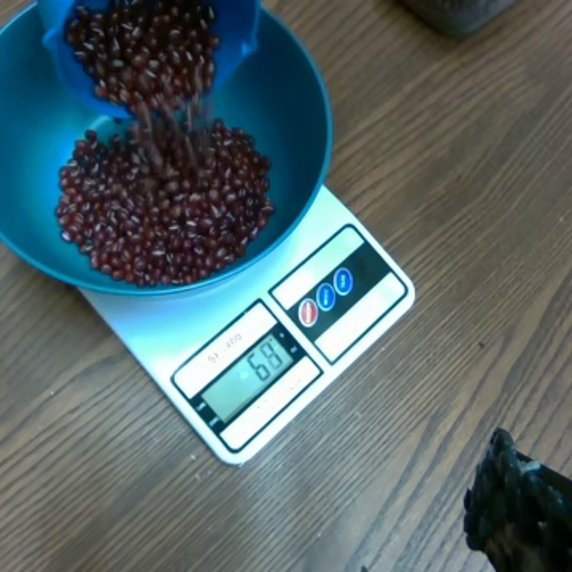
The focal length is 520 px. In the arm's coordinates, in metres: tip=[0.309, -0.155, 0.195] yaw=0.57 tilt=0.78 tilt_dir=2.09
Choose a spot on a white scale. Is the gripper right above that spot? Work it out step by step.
White scale: pixel (247, 342)
Spot straight below the gripper: (216, 462)
Error right in the picture ≈ 0.015 m
Error up in the picture ≈ 0.065 m
Picture right, in the arm's axes = (cos(yaw), sin(yaw)) = (cos(0.57), sin(0.57)) = (0.842, 0.540)
Picture up, in the arm's axes = (-sin(yaw), cos(yaw)) = (-0.540, 0.842)
Move = error right * picture right + error up * picture up = 0.015 * (0.842, 0.540) + 0.065 * (-0.540, 0.842) = (-0.022, 0.063) m
Target = tip + move = (0.309, -0.155) + (-0.022, 0.063) = (0.287, -0.092) m
Distance to move = sqrt((-0.022)^2 + 0.063^2) = 0.067 m
Lined up (within 0.02 m)? 0.067 >= 0.02, so no
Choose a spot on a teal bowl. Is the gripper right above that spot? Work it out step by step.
Teal bowl: pixel (24, 119)
Spot straight below the gripper: (216, 462)
Error right in the picture ≈ -0.105 m
Error up in the picture ≈ 0.170 m
Picture right, in the arm's axes = (cos(yaw), sin(yaw)) = (cos(0.57), sin(0.57)) = (0.842, 0.540)
Picture up, in the arm's axes = (-sin(yaw), cos(yaw)) = (-0.540, 0.842)
Move = error right * picture right + error up * picture up = -0.105 * (0.842, 0.540) + 0.170 * (-0.540, 0.842) = (-0.180, 0.086) m
Target = tip + move = (0.309, -0.155) + (-0.180, 0.086) = (0.129, -0.069) m
Distance to move = sqrt((-0.180)^2 + 0.086^2) = 0.199 m
Lined up (within 0.02 m)? 0.199 >= 0.02, so no
